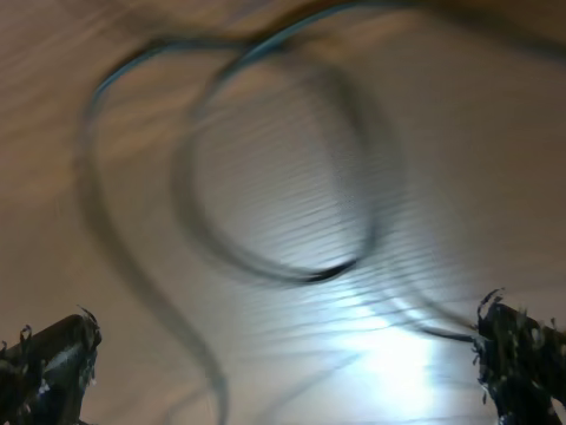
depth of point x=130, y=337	299 millimeters.
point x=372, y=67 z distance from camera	212 millimeters.
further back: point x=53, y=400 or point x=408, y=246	Point x=408, y=246.
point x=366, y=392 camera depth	272 millimeters.
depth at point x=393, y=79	212 millimeters.
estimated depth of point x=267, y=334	274 millimeters.
